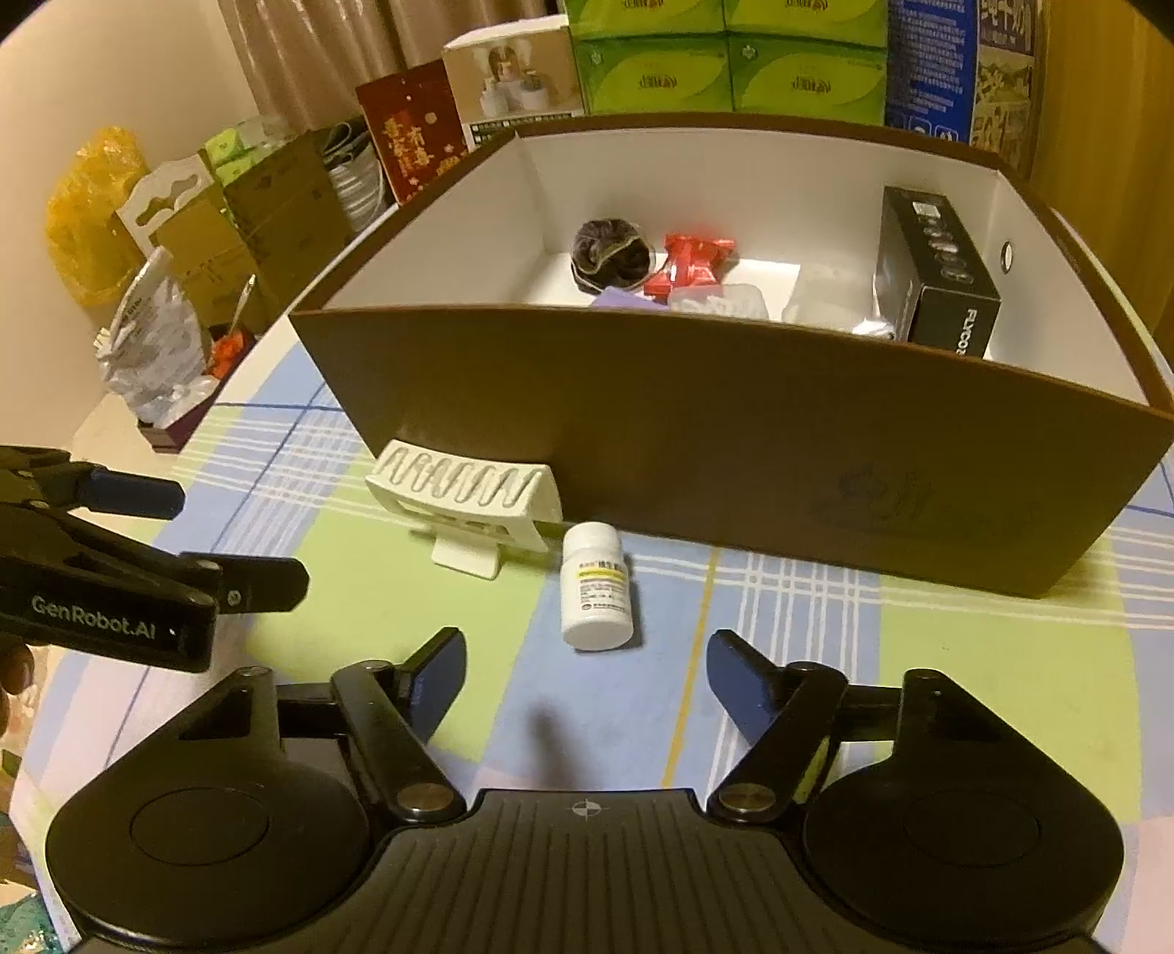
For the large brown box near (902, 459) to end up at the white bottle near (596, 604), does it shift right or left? Left
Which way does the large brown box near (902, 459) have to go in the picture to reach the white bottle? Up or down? Down
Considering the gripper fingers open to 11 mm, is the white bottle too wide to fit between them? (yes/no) Yes
